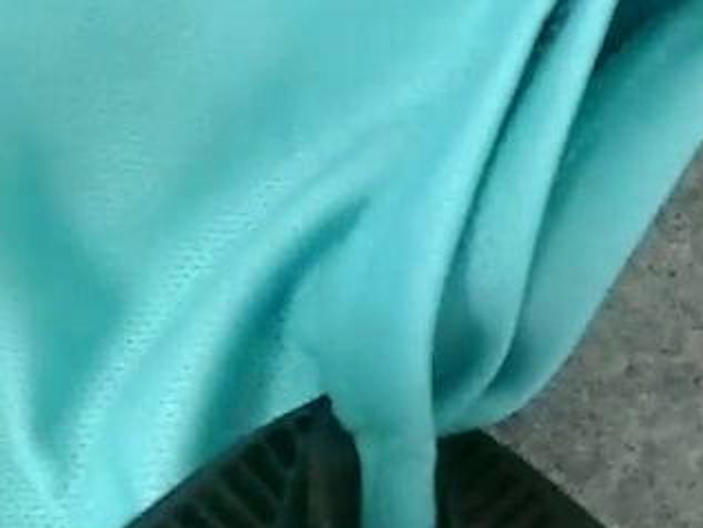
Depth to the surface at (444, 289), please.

roughly 0.12 m

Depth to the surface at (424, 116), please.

roughly 0.13 m

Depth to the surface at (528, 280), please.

roughly 0.13 m

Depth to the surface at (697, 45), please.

roughly 0.12 m

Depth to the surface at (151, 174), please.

roughly 0.13 m

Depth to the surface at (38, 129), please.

roughly 0.13 m

